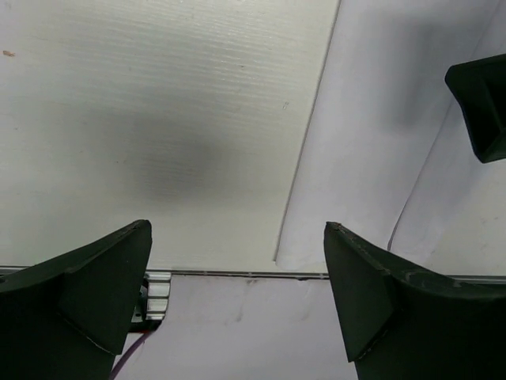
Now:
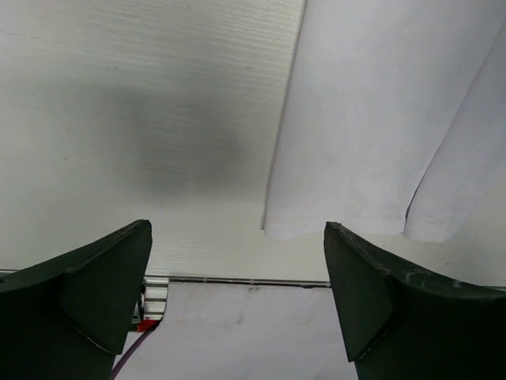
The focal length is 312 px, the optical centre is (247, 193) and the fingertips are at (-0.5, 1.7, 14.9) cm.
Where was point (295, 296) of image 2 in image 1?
[291, 289]
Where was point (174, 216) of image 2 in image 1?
[172, 218]
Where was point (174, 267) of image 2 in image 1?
[176, 260]
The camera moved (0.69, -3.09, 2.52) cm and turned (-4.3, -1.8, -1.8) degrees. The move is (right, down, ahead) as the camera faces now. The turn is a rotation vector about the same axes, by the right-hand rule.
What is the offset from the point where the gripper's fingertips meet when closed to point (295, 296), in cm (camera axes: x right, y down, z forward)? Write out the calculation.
Same point in image 1: (291, 289)
Lens distortion: small
Without the rotation = (291, 289) rotated by (4.3, 1.8, 1.8) degrees = (297, 266)
Disparity in y = 266 - 296 = -30 px
Pixels from centre = 266 - 193 = 73 px
Depth = (focal length · move down - pixels from centre · move ahead) / disparity = (312 · (-3.09) - 73 · 2.52) / (-30) = (-964.08 - 183.96) / (-30) = -1148.04 / (-30) = 38.3 cm
Right of the camera ≈ 6.0 cm
Down from the camera ≈ 12.8 cm
From the fingertips = (right, down, depth) - fingertips = (6.0, 12.8, 38.3) - (-0.5, 1.7, 14.9) = (6.5, 11.1, 23.4) cm
Between the fingers? no
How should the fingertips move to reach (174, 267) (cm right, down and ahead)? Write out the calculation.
Same point in image 1: (176, 260)
Lens distortion: small
Without the rotation = (176, 260) rotated by (4.3, 1.8, 1.8) degrees = (185, 233)
Disparity in y = 233 - 267 = -34 px
Pixels from centre = 233 - 193 = 40 px
Depth = (focal length · move down - pixels from centre · move ahead) / disparity = (312 · (-3.09) - 40 · 2.52) / (-34) = (-964.08 - 100.8) / (-34) = -1064.88 / (-34) = 31.3 cm
Right of the camera = (x - centre x) · depth / focal length = (174 - 247) · 31.3 / 312 = -7.3 cm
Down from the camera = (y - centre y) · depth / focal length = (267 - 193) · 31.3 / 312 = 7.4 cm
From the fingertips = (right, down, depth) - fingertips = (-7.3, 7.4, 31.3) - (-0.5, 1.7, 14.9) = (-6.8, 5.7, 16.4) cm
Between the fingers? no
